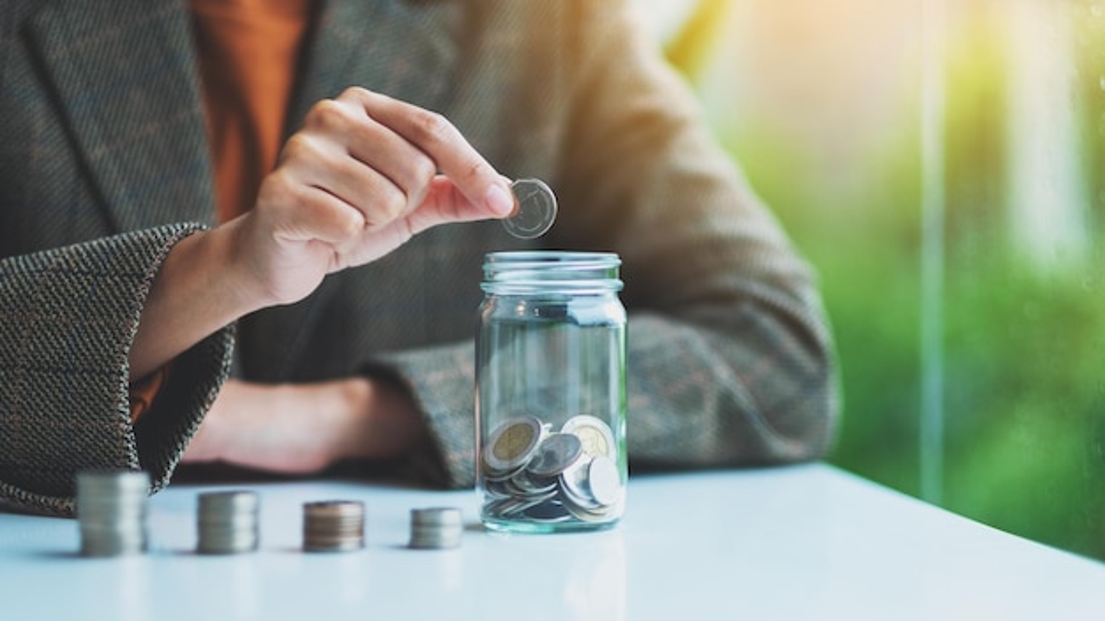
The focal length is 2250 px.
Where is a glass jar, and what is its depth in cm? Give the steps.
Position in the image: (553, 392)
Opposite edges: (549, 530), (553, 251)
Size in the image = sqrt((553 - 549)**2 + (530 - 251)**2) = 279 px
Physical size ~ 11.9 cm
Distance = focal length * physical size / size in the image = 2250 * 11.9 / 279 = 96.0 cm
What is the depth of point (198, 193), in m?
1.209
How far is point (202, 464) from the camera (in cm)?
112.2
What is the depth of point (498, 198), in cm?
94.1
